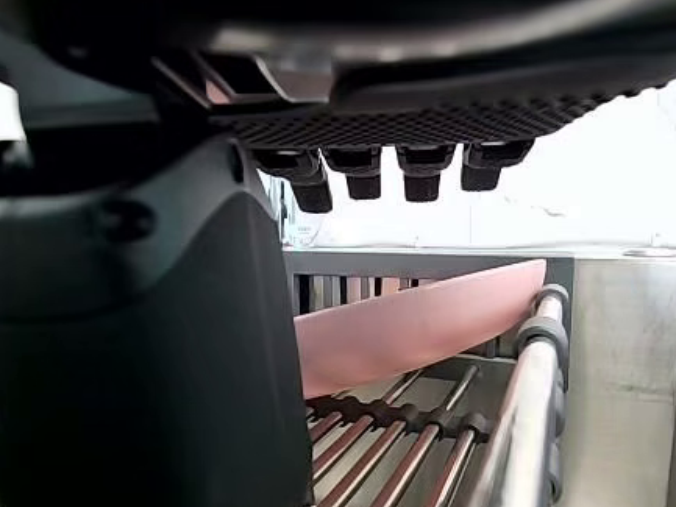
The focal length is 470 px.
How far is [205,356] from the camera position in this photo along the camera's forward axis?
5.4 cm

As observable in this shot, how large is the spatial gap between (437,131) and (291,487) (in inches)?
2.39

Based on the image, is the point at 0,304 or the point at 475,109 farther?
the point at 475,109

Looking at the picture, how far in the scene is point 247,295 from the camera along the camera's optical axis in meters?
0.061

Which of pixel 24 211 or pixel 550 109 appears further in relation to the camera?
pixel 550 109

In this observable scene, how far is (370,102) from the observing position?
0.063 meters

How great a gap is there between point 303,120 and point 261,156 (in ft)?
0.102

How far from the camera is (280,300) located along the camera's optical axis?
69 mm

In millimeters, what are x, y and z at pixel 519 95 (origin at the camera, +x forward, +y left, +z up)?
(63, -25, 21)

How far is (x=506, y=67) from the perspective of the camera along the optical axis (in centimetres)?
5.4

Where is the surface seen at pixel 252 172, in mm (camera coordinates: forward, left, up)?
(66, 11, 11)

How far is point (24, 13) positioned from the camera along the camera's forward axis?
2.04 inches

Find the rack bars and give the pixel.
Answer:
[506,487]

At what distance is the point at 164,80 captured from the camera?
57mm

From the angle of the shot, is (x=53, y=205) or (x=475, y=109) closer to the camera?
(x=53, y=205)

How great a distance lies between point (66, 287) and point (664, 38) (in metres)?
0.067

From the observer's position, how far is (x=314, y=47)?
0.173ft

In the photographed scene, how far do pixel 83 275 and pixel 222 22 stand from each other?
0.028 meters
